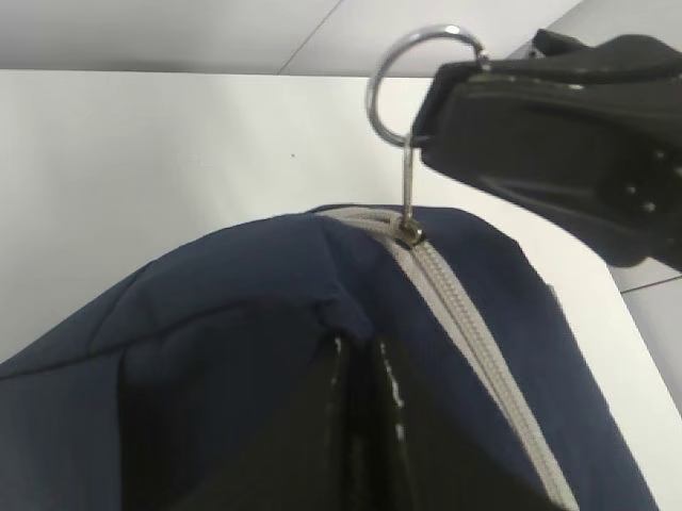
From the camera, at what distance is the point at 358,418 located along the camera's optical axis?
94 millimetres

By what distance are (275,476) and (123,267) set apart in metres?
0.27

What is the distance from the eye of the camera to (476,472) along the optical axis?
6.8 centimetres

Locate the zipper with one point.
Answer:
[468, 330]

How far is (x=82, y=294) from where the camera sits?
11.57 inches

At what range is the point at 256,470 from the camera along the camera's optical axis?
0.07m

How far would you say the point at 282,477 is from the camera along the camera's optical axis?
0.223ft

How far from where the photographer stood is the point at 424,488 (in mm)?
65

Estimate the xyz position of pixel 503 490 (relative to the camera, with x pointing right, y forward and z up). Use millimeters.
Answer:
(20, 64, -31)

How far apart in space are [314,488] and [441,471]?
0.02 meters

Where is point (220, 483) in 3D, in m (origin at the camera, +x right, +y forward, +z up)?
(-0.015, 0.067, -0.031)

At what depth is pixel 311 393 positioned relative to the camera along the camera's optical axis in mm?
91

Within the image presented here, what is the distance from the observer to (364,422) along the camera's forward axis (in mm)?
93
